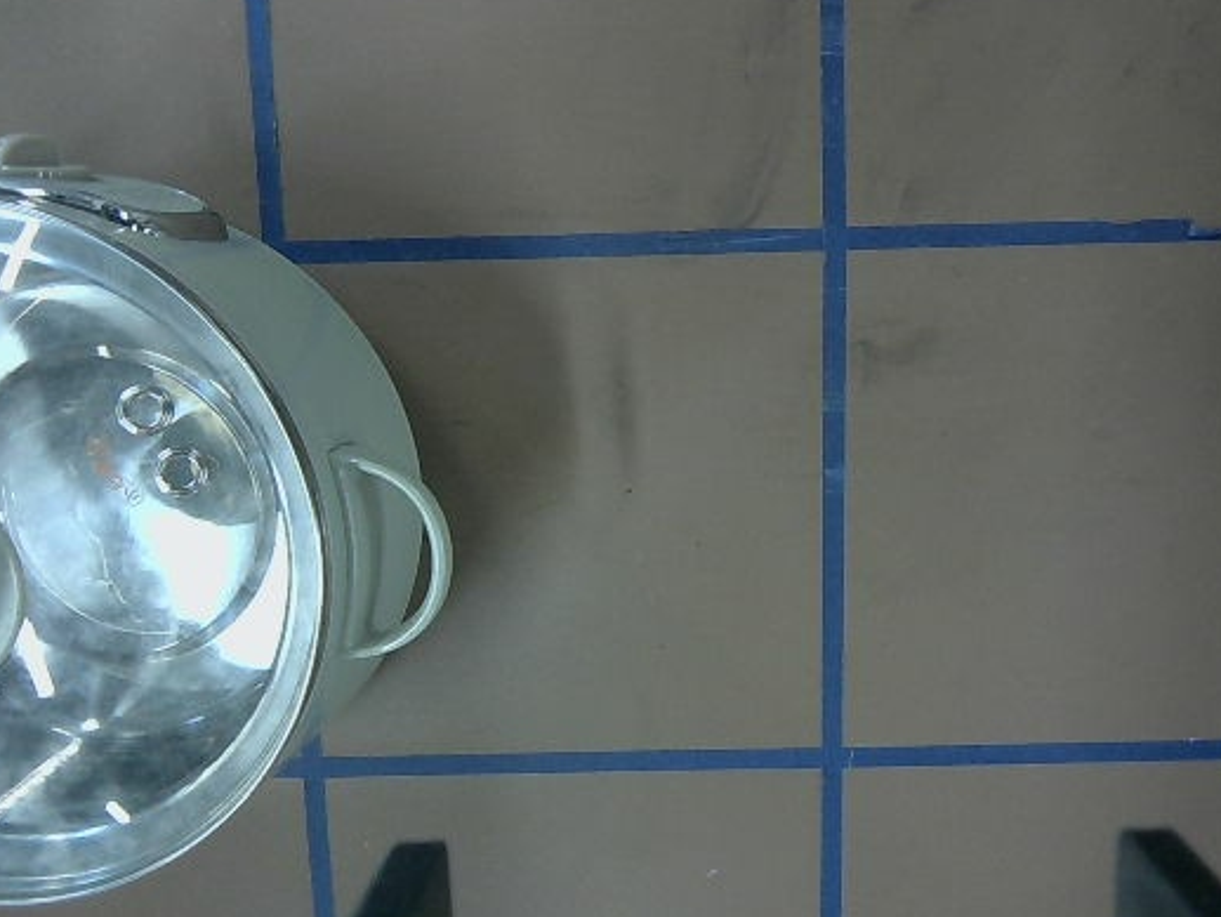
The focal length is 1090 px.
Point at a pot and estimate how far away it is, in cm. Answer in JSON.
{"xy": [187, 512], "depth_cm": 43.3}
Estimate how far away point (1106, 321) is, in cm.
47.7
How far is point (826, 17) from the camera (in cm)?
45.7
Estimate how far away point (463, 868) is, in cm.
52.1
